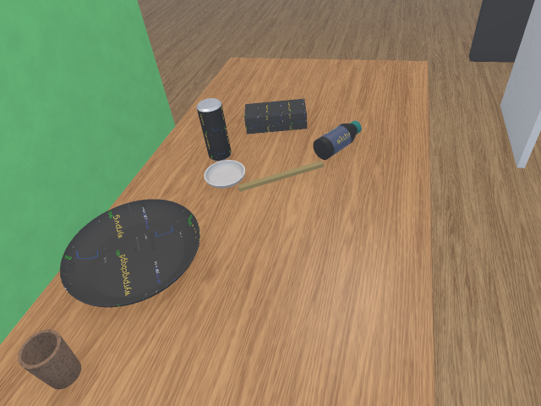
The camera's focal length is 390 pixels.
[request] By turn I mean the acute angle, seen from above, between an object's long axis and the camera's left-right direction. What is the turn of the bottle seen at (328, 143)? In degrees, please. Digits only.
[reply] 42
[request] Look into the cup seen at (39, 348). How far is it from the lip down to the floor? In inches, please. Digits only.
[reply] 2.8
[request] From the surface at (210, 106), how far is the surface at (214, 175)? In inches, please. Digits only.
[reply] 5.7
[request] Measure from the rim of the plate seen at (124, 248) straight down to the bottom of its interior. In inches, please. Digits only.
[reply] 1.2
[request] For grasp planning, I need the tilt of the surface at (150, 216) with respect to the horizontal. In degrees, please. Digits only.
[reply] 30
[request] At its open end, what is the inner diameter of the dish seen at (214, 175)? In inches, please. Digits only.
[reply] 3.2
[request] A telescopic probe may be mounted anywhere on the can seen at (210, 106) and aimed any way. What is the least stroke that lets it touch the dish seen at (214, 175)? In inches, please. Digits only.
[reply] 0.6
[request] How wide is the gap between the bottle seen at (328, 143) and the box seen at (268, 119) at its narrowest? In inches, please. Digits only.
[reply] 3.3
